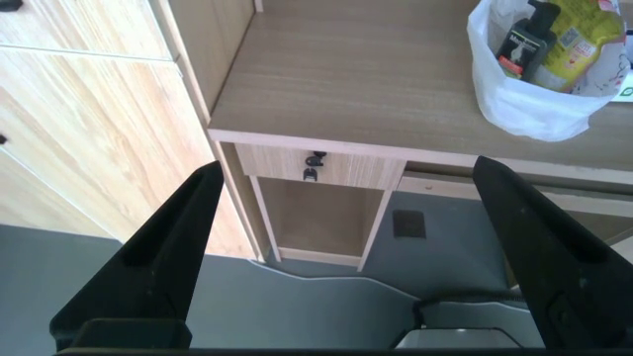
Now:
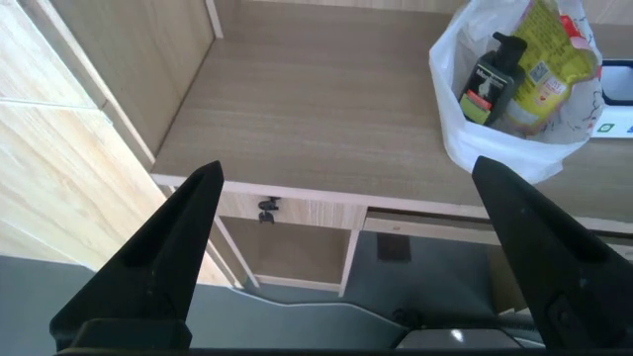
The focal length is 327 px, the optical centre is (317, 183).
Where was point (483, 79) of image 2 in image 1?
[516, 44]
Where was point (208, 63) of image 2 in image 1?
[251, 33]
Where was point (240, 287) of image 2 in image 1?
[262, 261]
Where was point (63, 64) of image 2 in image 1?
[152, 14]
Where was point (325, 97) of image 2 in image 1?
[364, 64]
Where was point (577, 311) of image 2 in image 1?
on the gripper
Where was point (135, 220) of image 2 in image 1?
[177, 182]
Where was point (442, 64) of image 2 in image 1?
[479, 30]
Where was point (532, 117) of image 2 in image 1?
[560, 81]
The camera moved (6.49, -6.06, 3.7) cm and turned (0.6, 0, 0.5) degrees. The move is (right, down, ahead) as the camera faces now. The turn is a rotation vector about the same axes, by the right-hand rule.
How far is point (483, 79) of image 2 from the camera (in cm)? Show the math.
Match in image 1: (516, 44)
Lens distortion: small
With the camera's turn undone = (516, 44) rotated by (-0.6, 0, -0.5) degrees = (514, 46)
Disparity in y = 46 - 79 = -33 px
Pixels from centre = 46 - 183 = -137 px
Depth = (focal length * move down - pixels from centre * move ahead) / disparity = (327 * (-6.06) - (-137) * 3.7) / (-33) = (-1981.62 - (-506.9)) / (-33) = -1474.72 / (-33) = 44.7 cm
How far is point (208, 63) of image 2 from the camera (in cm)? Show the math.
Match in image 1: (251, 33)
Lens distortion: small
With the camera's turn undone = (251, 33) rotated by (-0.6, 0, -0.5) degrees = (250, 38)
Disparity in x = 250 - 208 = 42 px
Pixels from centre = 250 - 317 = -67 px
Depth = (focal length * move right - pixels from centre * move ahead) / disparity = (327 * 6.49 - (-67) * 3.7) / 42 = (2122.23 - (-247.9)) / 42 = 2370.13 / 42 = 56.4 cm
